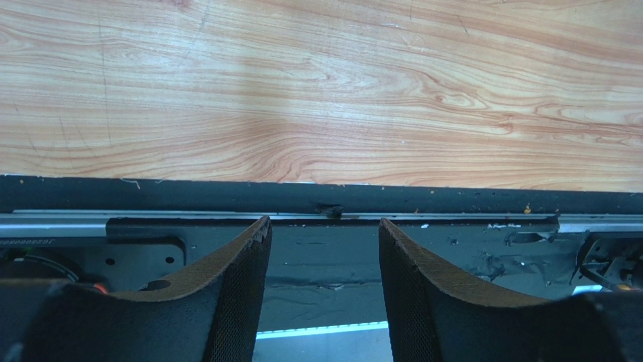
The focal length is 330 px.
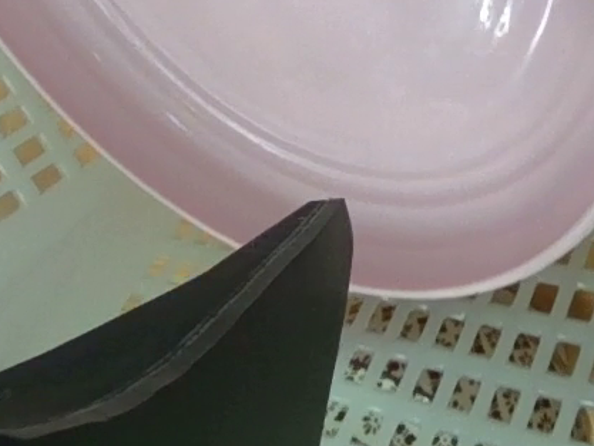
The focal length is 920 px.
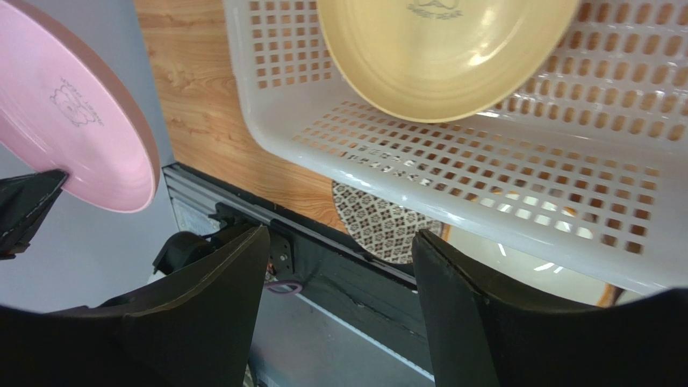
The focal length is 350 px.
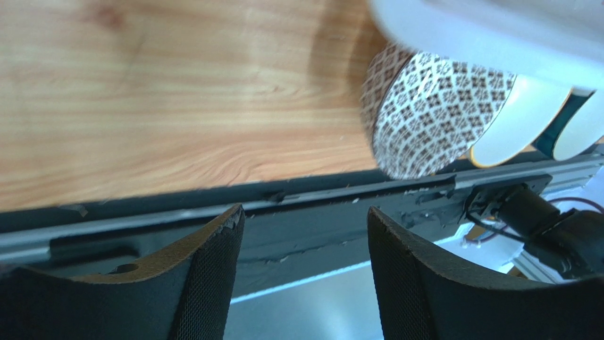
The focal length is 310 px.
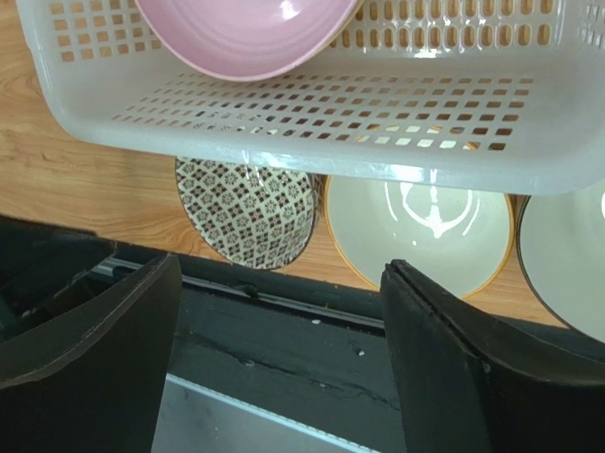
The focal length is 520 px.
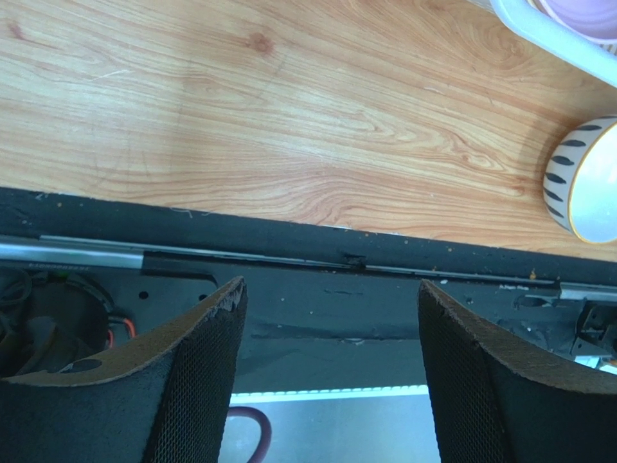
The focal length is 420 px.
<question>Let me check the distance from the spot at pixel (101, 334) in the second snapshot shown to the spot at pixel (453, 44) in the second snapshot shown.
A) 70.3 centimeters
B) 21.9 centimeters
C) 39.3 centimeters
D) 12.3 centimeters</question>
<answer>D</answer>
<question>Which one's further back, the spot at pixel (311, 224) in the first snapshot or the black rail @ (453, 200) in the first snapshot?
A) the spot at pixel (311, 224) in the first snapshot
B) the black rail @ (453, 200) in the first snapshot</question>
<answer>B</answer>
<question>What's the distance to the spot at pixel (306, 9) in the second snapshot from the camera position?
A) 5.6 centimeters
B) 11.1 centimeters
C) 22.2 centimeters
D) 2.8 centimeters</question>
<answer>C</answer>
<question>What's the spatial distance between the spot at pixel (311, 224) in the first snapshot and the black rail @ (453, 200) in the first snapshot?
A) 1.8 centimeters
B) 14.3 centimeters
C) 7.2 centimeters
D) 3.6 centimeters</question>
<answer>B</answer>
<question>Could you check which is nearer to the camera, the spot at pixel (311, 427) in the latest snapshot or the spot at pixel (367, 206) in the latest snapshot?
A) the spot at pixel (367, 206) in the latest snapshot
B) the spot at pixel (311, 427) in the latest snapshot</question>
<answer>A</answer>
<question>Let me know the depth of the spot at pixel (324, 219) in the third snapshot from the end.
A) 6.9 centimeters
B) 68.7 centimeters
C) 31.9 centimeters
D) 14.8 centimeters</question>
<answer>C</answer>
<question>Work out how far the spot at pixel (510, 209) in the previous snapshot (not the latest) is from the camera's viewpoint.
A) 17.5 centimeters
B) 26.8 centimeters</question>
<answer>B</answer>
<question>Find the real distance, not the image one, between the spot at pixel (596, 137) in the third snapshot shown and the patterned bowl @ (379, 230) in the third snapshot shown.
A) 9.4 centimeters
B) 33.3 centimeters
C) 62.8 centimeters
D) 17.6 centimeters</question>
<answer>D</answer>
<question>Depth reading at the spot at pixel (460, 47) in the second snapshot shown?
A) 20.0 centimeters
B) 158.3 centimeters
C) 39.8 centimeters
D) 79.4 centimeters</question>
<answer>A</answer>
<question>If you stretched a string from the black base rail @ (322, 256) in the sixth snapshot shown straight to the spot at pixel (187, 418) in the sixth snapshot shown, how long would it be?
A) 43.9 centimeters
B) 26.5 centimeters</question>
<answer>B</answer>
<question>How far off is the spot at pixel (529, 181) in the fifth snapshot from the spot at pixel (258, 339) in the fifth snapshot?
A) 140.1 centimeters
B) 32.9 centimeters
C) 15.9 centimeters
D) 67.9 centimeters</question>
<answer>B</answer>
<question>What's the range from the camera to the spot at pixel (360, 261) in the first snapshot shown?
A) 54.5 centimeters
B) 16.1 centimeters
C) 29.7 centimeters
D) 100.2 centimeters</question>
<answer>C</answer>
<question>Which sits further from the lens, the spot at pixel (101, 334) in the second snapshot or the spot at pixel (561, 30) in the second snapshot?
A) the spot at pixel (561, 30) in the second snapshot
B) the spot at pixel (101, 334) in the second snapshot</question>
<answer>A</answer>
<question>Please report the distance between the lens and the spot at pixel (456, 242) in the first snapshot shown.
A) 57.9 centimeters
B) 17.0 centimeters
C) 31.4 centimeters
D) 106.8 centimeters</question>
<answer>C</answer>
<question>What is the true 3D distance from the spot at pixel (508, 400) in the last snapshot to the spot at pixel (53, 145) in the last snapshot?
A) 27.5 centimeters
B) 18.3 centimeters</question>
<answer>A</answer>
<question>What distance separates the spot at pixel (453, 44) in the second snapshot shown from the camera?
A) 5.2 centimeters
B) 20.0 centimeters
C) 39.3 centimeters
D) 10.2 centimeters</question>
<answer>B</answer>
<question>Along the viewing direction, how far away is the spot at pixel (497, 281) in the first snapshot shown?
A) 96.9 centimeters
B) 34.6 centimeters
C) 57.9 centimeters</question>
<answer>B</answer>
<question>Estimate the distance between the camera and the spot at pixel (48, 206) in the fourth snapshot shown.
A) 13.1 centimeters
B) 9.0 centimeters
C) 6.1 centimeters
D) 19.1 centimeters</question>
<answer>D</answer>
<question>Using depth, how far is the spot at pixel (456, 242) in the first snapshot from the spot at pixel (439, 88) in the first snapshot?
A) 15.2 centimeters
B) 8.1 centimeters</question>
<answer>A</answer>
